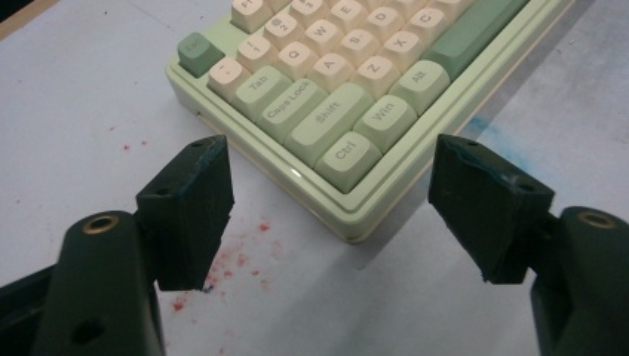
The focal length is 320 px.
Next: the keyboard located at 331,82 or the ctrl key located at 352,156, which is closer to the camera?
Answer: It's the ctrl key.
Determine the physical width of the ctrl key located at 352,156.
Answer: 2.3 cm or so.
